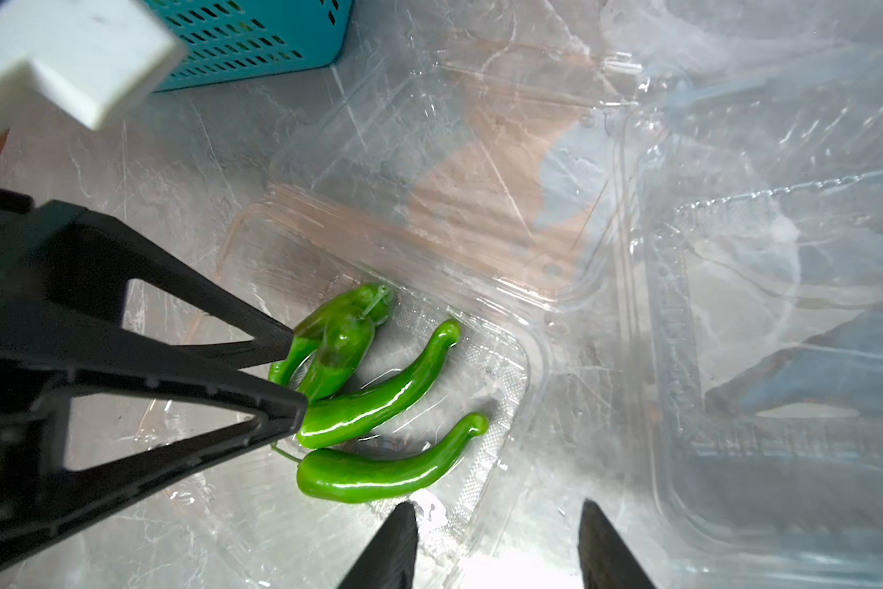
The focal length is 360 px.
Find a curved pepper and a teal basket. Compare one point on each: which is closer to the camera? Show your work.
Curved pepper: at (339, 476), depth ≈ 18.1 cm
Teal basket: at (246, 39), depth ≈ 23.3 cm
Compare the depths: 18.1 < 23.3
Closer to the camera: curved pepper
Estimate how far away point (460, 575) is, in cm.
17.1
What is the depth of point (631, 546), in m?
0.15
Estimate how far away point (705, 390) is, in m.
0.15
